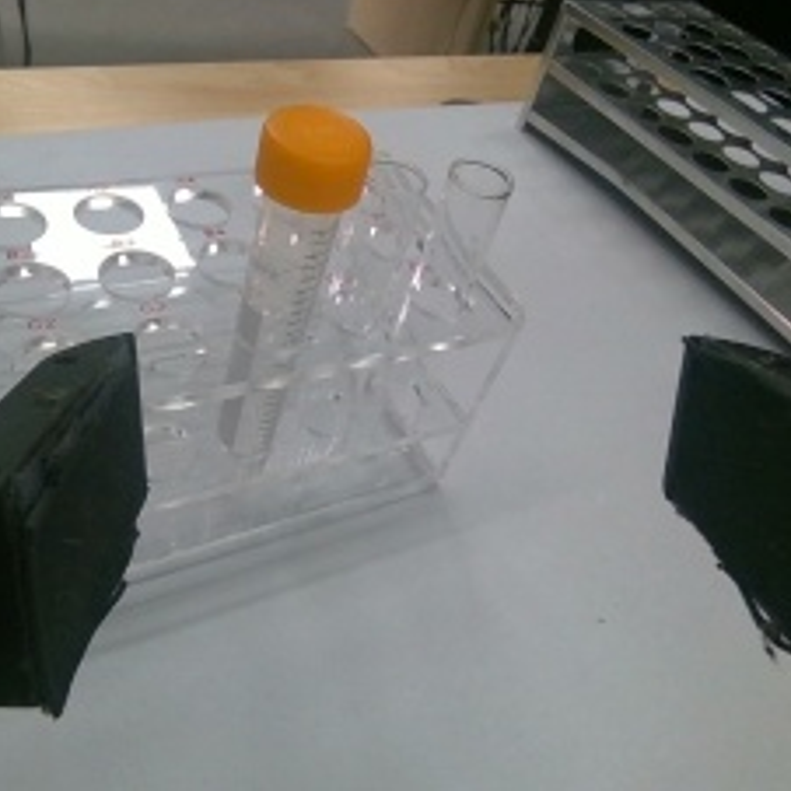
**Question:** To reach the metal tube rack @ 729,187, which is stationary, would the orange cap @ 316,138 move closer to the camera or farther from the camera?
**Answer:** farther

**Question:** Is the width of the orange cap @ 316,138 small enough for fingers that open to 40 millimeters? (yes/no)
**Answer:** yes

**Question:** Left or right: which way does the metal tube rack @ 729,187 travel to reach the orange cap @ 316,138 in this shot?
**Answer:** left

